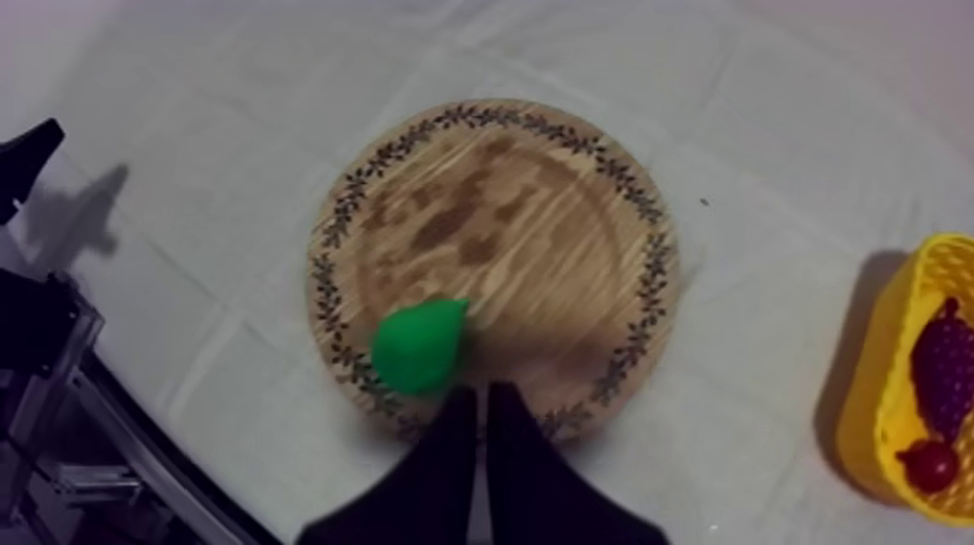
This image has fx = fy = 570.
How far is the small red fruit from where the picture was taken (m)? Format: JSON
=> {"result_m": 0.362}
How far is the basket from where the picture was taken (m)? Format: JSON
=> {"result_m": 0.344}
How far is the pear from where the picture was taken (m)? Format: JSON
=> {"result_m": 0.382}
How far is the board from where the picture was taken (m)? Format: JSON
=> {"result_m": 0.464}
